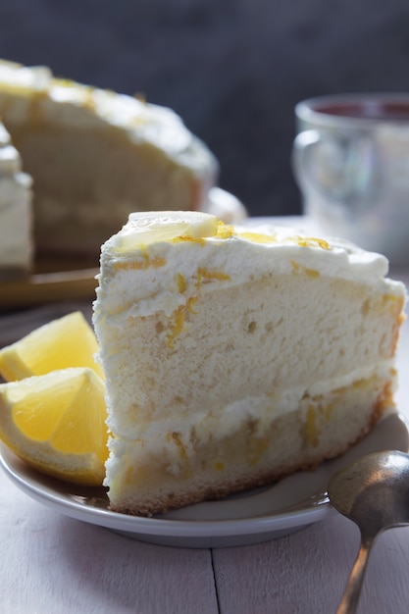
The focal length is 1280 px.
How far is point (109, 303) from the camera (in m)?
0.37
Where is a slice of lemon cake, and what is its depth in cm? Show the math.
Position in the image: (237, 356)
Endpoints: (108, 412), (399, 282)
Apparent size = √((399 − 108)² + (412 − 282)²) = 319 px
Actual size ≈ 9.9 cm
Depth = focal length × actual size ÷ apparent size = 1280 × 9.9 ÷ 319 = 39.7 cm
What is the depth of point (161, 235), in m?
0.38
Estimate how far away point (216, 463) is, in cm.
40.5
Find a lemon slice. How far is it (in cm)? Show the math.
Position in the image: (164, 228)
Endpoints: (111, 239), (218, 221)
Apparent size = √((218 − 111)² + (239 − 221)²) = 109 px
Actual size ≈ 3.2 cm
Depth = focal length × actual size ÷ apparent size = 1280 × 3.2 ÷ 109 = 37.6 cm
